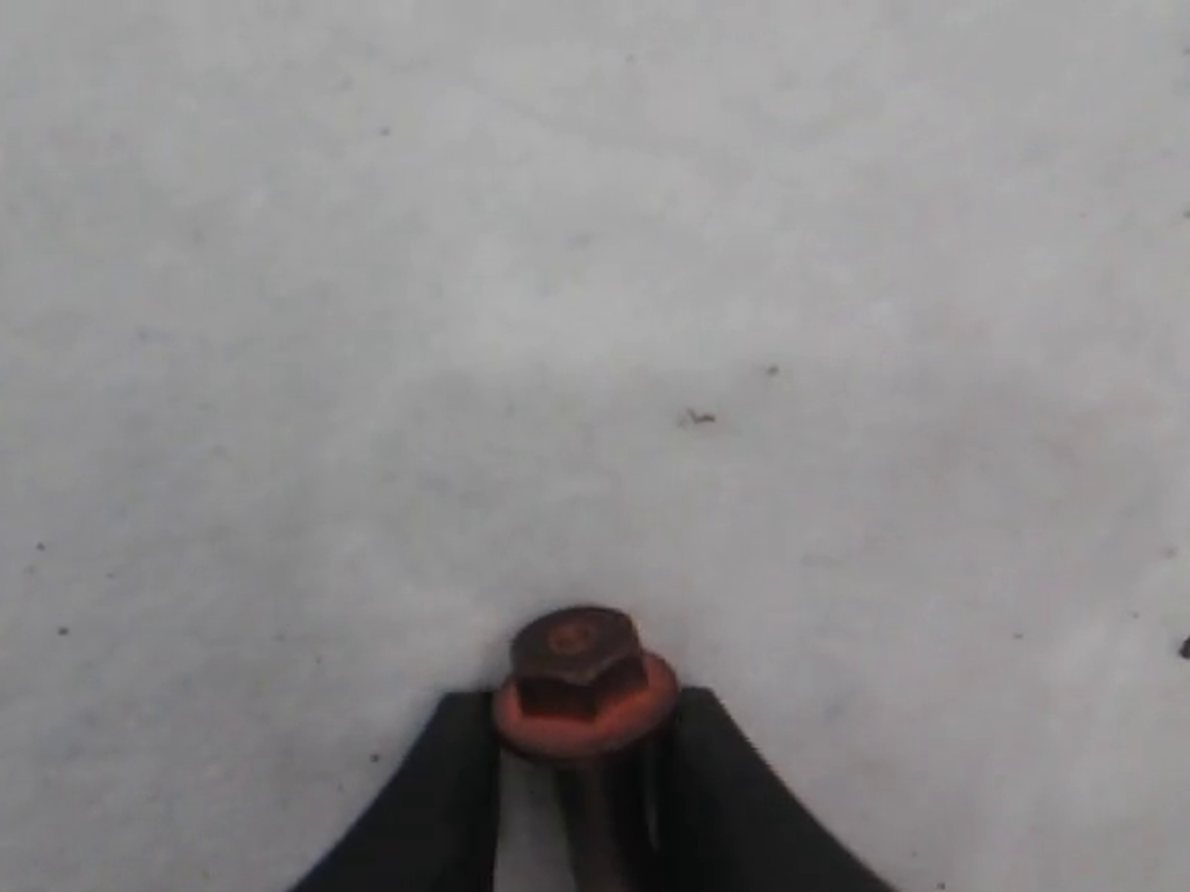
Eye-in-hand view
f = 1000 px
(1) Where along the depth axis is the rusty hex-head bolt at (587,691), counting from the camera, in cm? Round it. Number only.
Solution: 10
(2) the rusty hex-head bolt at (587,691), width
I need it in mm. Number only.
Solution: 16
